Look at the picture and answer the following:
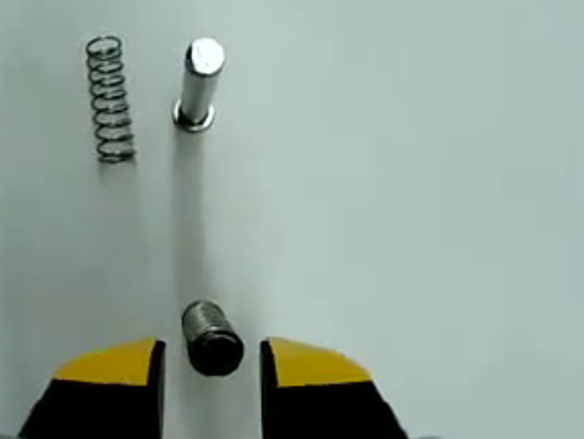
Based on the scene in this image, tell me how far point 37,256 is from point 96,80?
0.08 meters

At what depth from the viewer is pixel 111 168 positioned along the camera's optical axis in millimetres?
162

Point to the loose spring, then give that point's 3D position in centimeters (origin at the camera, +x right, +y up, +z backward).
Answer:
(107, 101), at (-7.6, 4.8, -16.2)

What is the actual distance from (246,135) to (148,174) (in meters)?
0.04

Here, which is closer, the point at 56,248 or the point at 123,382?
the point at 123,382

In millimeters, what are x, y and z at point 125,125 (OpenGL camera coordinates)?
(-68, 38, -164)

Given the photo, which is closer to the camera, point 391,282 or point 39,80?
point 39,80

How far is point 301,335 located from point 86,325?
0.09 metres

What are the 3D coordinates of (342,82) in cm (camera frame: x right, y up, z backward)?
(2.4, 6.2, -19.3)

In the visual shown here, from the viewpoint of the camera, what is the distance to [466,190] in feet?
0.69

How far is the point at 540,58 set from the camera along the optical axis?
237 mm

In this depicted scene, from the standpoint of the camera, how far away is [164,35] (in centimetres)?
17.1

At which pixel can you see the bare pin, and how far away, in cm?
[199,84], 12.3 cm

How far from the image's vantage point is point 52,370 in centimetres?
15.0

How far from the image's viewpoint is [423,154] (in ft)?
0.66

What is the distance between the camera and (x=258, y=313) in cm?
17.5

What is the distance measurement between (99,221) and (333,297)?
4.04 inches

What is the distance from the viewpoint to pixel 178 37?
17.2cm

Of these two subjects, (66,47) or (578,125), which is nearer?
(66,47)
